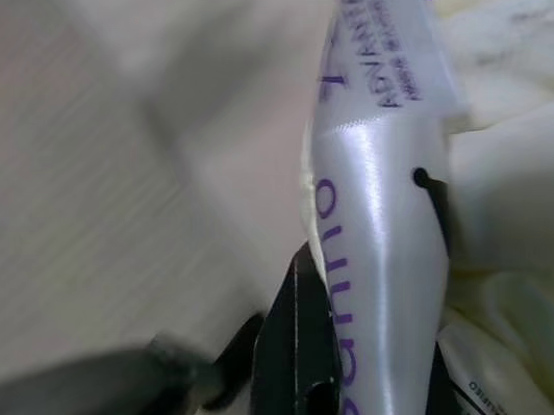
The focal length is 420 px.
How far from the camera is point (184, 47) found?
0.317m

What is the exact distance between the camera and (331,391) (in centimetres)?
6.3

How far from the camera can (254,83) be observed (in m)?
0.287

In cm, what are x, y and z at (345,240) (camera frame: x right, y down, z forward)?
(1.0, 0.5, 6.5)

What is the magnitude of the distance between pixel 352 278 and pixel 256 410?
24 mm

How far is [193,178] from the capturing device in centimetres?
29.2

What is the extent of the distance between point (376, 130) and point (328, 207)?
0.046ft

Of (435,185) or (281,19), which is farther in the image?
(281,19)

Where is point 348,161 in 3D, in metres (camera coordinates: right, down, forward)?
(0.011, -0.007, 0.064)

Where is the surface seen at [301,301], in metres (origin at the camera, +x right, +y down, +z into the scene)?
(0.004, 0.016, 0.072)

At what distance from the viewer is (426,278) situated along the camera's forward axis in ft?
0.198

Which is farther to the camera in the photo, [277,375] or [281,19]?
[281,19]

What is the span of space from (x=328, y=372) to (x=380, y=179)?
30 millimetres

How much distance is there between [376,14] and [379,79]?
14mm

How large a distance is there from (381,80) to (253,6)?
0.868 feet

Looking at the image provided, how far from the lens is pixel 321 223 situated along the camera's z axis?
0.226 feet

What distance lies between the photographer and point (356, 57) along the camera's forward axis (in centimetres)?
7.1

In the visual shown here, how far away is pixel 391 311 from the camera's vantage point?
0.060 metres

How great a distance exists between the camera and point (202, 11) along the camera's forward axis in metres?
0.318

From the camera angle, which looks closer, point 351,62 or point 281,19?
point 351,62
